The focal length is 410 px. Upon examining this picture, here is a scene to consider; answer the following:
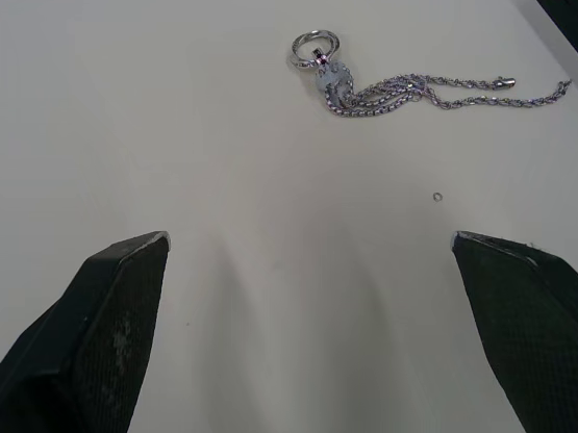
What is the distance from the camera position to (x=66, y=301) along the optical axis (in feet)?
0.21

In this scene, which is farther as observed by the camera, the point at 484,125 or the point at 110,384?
the point at 484,125

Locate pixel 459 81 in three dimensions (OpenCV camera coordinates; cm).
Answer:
(6.6, -5.2, 16.0)

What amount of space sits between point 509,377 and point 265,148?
109 millimetres

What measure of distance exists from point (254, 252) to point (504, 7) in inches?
5.67

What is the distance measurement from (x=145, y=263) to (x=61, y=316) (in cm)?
2.4

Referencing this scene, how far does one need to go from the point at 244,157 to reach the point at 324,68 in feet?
0.17

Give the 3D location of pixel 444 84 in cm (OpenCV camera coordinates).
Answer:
(6.0, -5.1, 16.0)

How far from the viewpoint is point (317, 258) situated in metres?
0.14

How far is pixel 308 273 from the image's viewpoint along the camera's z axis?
5.42 inches

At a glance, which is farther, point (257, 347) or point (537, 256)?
point (257, 347)

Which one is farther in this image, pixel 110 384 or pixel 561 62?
pixel 561 62

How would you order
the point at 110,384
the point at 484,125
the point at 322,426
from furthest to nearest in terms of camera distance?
the point at 484,125 → the point at 322,426 → the point at 110,384

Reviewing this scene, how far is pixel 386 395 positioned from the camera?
0.12m

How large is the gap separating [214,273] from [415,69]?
11.2 centimetres

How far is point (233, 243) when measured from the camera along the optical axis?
0.14m

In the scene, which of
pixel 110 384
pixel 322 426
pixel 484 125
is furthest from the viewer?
pixel 484 125

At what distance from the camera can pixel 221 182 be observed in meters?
0.15

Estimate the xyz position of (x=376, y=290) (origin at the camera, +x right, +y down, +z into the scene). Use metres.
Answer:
(0.028, 0.024, 0.133)

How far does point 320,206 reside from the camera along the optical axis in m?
0.15

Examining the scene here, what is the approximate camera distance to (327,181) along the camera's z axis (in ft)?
0.49

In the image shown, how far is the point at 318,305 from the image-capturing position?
0.13 m

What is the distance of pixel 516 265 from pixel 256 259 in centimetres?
8.3
